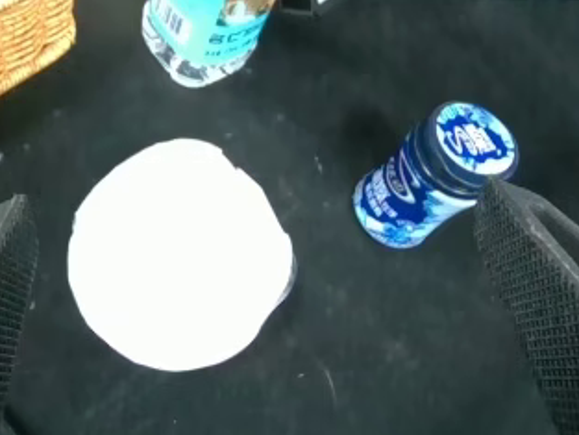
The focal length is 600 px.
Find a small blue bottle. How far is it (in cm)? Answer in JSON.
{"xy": [459, 149], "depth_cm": 27.3}
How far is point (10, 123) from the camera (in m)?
0.304
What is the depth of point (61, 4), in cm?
30.2
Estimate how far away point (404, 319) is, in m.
0.318
